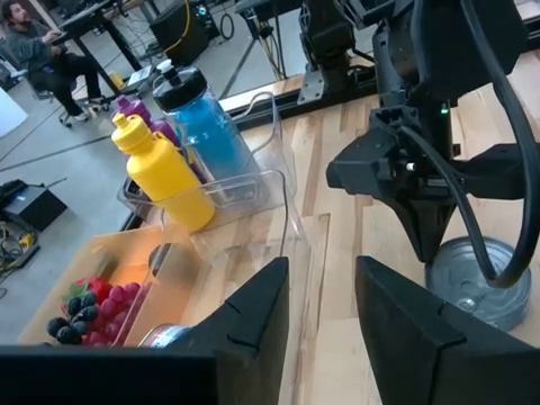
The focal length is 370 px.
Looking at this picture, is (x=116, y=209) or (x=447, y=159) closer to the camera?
(x=447, y=159)

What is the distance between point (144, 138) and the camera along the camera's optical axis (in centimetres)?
49.1

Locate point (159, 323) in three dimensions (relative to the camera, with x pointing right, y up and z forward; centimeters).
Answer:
(-12.6, -13.9, 42.4)

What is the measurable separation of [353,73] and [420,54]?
486mm

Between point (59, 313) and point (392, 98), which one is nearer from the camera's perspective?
point (392, 98)

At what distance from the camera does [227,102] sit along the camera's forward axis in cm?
88.9

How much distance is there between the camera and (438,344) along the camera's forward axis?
2.30 inches

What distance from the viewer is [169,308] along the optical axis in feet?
1.456

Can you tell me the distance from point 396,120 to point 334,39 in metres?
0.373

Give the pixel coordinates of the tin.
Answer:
(478, 280)

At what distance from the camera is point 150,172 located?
0.498 meters

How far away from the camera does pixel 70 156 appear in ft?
13.183

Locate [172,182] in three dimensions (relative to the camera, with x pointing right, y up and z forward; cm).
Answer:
(-13.4, 2.7, 51.6)

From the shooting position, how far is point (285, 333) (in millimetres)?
90

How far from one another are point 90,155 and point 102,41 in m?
1.890

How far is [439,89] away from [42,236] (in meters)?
3.301

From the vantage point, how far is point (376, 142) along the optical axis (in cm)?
27.2

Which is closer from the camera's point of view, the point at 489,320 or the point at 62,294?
the point at 489,320
